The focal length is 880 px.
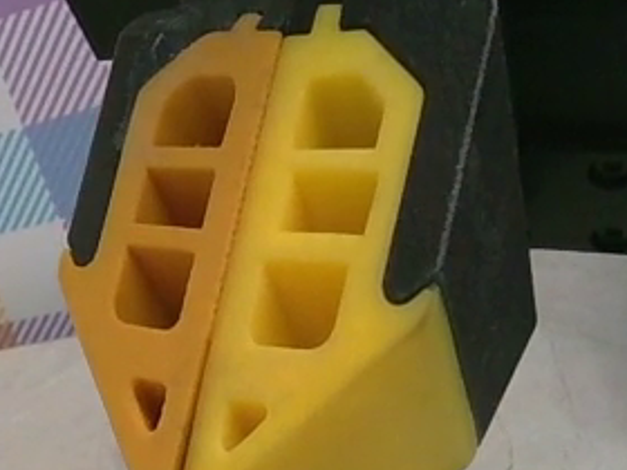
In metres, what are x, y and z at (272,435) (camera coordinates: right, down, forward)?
(-0.004, 0.021, 0.093)

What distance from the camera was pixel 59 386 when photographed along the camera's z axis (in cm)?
64.8

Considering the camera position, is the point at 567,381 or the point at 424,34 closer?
the point at 424,34

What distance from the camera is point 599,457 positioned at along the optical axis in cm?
46.0

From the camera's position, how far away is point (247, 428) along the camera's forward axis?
0.098 metres

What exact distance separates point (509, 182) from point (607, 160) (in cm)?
3.8

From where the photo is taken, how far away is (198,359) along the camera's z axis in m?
0.100

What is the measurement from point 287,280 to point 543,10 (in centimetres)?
6.1

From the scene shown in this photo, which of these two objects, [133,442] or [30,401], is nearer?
[133,442]

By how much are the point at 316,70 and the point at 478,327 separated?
3.6cm

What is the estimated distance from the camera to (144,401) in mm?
103

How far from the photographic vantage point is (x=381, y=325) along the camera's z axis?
3.67 inches

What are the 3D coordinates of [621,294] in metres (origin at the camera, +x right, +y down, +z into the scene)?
(0.191, 0.039, 0.590)

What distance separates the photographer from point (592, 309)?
1.908ft

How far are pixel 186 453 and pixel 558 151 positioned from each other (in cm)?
8.0

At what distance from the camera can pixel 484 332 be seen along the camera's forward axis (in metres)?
0.107

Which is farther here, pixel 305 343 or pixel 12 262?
pixel 12 262

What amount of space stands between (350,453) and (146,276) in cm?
3.5

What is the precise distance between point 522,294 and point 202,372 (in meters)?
0.046

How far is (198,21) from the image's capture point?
0.411ft

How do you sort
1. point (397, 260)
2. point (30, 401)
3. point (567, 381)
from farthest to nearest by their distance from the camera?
point (30, 401) → point (567, 381) → point (397, 260)

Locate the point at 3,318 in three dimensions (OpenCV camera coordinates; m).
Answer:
(-0.297, 0.079, 0.810)

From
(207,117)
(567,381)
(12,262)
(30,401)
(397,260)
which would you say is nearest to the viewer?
(397,260)
